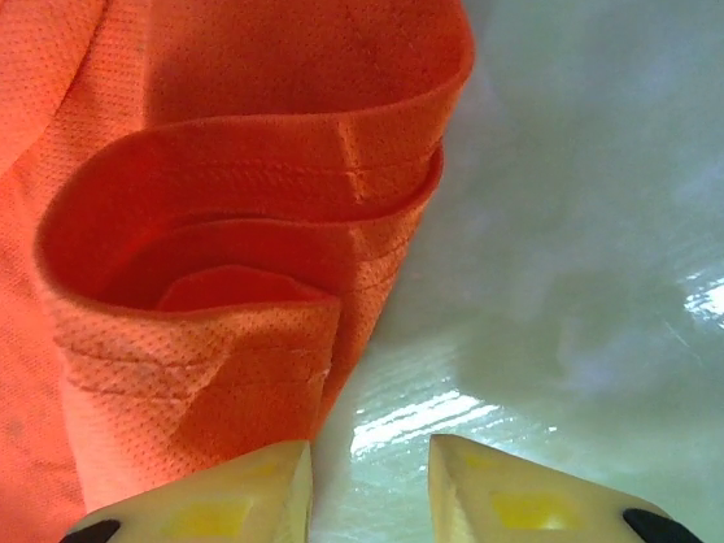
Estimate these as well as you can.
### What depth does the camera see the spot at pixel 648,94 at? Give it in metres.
0.079 metres

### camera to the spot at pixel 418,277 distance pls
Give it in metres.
0.101 metres

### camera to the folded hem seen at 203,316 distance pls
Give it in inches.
3.0 inches

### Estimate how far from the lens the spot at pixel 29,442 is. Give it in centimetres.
16.3 centimetres

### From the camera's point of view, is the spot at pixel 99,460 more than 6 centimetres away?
yes

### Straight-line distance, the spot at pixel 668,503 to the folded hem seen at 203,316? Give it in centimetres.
9.6 centimetres

